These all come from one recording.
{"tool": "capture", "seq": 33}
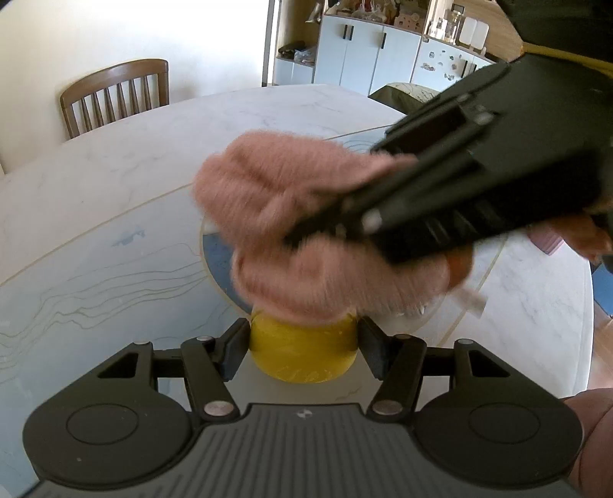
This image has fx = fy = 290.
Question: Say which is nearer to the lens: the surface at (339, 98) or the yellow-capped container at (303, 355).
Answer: yellow-capped container at (303, 355)

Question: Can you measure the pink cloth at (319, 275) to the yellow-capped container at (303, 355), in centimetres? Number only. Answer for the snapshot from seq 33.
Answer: 3.9

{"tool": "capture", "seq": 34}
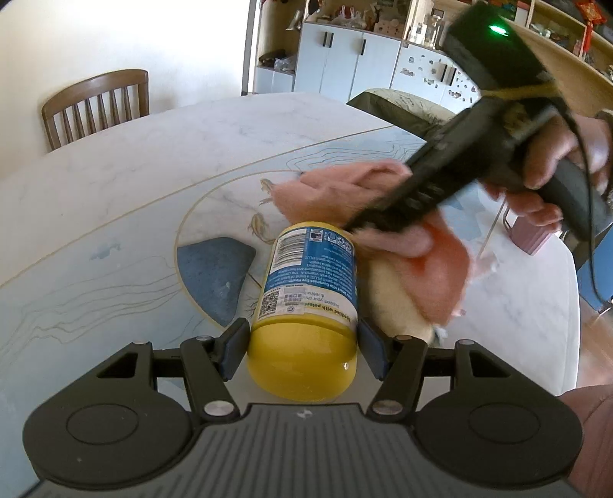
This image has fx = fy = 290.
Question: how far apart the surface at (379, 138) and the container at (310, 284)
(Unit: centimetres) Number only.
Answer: 45.2

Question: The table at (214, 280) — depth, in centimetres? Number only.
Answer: 22.9

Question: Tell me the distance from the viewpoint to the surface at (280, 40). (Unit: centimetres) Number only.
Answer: 223.7

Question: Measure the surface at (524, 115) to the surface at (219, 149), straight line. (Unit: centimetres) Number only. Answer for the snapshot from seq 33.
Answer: 37.1

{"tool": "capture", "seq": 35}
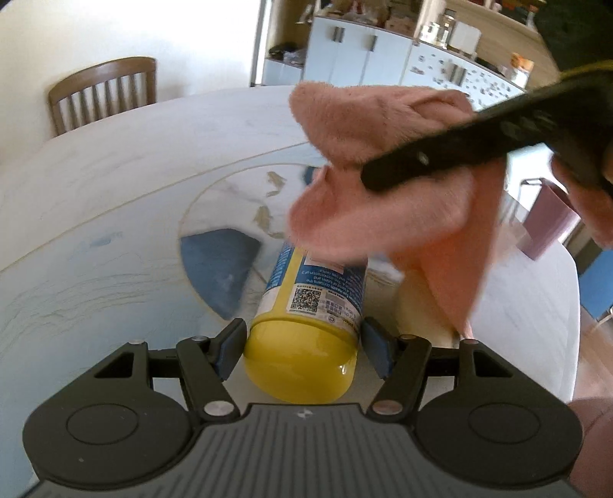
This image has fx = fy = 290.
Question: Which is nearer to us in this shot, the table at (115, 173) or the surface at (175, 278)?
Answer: surface at (175, 278)

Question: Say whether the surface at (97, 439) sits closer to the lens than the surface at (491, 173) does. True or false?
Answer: true

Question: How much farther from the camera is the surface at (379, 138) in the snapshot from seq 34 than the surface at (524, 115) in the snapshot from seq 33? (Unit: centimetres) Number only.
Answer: 44.2

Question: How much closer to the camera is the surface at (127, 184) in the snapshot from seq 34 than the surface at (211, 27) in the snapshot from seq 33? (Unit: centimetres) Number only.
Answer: 59.5

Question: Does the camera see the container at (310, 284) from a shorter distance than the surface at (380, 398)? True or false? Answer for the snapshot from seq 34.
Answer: false

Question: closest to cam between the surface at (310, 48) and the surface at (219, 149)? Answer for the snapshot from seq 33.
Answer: surface at (219, 149)

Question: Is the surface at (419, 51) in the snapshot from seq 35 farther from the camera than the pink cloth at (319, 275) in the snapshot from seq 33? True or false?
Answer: true

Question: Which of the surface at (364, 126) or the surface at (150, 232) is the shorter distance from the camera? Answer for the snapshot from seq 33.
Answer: surface at (150, 232)

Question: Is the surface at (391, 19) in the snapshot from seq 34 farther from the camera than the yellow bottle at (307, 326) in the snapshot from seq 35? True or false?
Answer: true

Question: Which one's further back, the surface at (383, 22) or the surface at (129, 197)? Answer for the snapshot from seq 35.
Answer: surface at (383, 22)

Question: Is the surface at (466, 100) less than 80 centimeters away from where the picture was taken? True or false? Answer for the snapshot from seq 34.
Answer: false

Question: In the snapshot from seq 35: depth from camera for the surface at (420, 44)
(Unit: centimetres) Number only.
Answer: 155.1

